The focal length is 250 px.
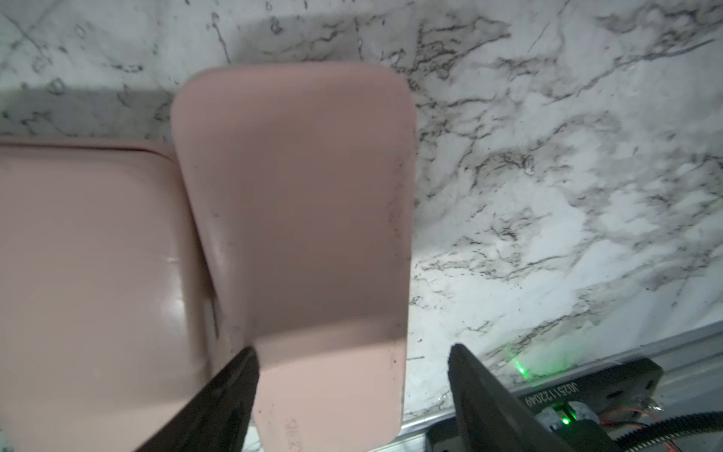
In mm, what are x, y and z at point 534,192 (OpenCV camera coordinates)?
(91, -13, 126)

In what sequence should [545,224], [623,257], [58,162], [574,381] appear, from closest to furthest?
[58,162] < [545,224] < [623,257] < [574,381]

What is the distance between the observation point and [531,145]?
117mm

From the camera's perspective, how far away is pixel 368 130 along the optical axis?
0.07 meters

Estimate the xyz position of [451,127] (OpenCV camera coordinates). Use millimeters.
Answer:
(41, -36, 106)

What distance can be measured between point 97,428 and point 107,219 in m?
0.07

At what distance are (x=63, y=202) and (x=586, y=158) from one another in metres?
0.20

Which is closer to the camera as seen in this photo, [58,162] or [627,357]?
[58,162]

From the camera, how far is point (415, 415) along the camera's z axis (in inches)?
6.82

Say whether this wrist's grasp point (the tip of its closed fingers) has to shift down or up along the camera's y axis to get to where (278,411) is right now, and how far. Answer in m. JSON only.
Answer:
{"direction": "down", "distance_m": 0.020}

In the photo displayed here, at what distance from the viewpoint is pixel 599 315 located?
6.90 inches

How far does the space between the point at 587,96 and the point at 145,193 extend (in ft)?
0.57

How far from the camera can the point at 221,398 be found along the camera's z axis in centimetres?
7.2

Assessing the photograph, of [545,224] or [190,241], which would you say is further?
[545,224]

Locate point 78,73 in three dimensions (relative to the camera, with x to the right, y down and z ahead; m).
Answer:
(-0.083, -0.041, 0.076)

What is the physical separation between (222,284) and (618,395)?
30.9cm

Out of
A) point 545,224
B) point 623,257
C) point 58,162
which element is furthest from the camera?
point 623,257

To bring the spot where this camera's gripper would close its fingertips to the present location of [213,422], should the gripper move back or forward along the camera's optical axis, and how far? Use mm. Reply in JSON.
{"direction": "back", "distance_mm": 27}

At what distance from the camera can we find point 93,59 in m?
0.08

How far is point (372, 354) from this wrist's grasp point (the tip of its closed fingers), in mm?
8

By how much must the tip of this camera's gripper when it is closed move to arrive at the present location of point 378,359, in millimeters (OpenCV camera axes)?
(9, 1, 5)

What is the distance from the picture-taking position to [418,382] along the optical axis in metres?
0.16

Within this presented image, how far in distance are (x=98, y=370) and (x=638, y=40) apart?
0.23 meters

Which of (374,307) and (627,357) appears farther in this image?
(627,357)

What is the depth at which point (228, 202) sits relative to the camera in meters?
0.07

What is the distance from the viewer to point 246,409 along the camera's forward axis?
8.8 centimetres

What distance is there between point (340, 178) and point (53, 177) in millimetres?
69
